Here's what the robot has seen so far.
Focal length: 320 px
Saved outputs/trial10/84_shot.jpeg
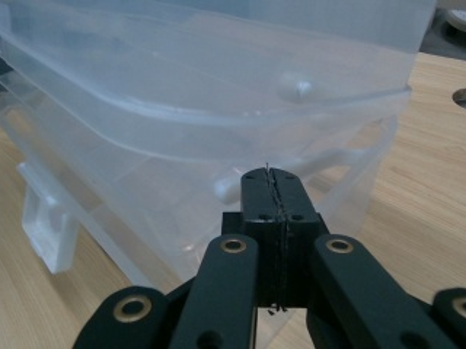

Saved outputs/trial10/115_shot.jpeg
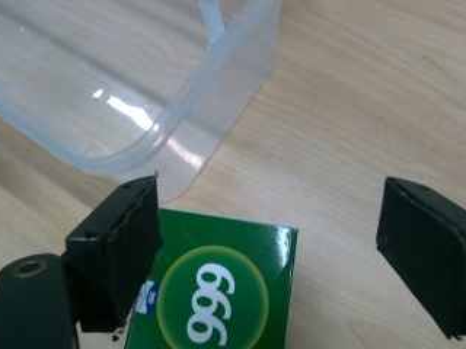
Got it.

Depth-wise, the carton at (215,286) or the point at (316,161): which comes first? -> The carton at (215,286).
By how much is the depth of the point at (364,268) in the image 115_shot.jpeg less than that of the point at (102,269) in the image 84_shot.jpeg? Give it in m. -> 0.050m.
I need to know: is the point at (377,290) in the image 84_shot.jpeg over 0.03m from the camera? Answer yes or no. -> Yes.
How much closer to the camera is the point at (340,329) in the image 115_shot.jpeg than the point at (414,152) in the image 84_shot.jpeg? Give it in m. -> 0.101m.
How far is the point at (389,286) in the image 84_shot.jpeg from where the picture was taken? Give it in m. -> About 0.062m.
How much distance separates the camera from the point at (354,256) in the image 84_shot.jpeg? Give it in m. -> About 0.072m.
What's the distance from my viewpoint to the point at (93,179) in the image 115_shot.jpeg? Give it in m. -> About 0.259m.
